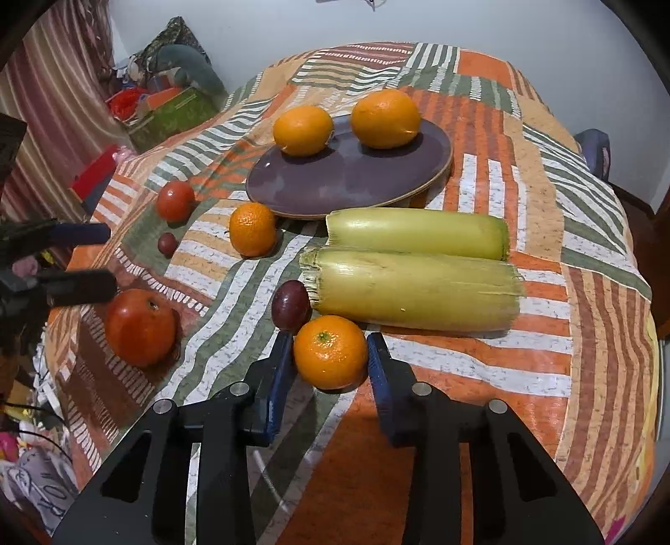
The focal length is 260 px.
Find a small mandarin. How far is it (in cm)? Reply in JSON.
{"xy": [330, 351], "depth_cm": 10.2}
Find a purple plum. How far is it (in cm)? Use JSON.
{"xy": [290, 304], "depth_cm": 13.2}
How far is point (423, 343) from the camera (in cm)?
12.0
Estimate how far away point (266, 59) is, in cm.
101.7
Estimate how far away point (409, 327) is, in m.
0.125
